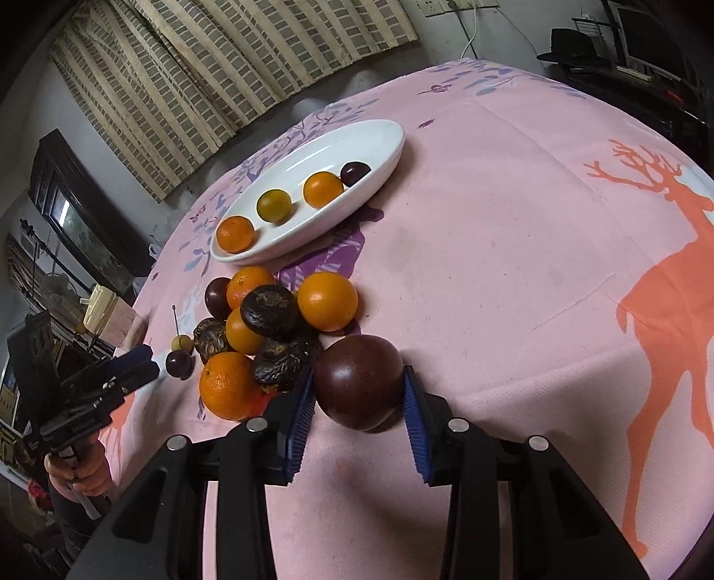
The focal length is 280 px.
Prompt: If I'm looking through this camera, how far away is the white plate?
[A] 11.2 inches
[B] 16.4 inches
Response: A

Prompt: What's the grasp width for the dark fruit at x=358, y=381?
[A] 1.4 inches
[B] 2.9 inches
Response: A

Prompt: Can you see whether the pink cloth or the dark fruit at x=358, y=381 is farther from the camera?
[A] the pink cloth
[B] the dark fruit
Response: A

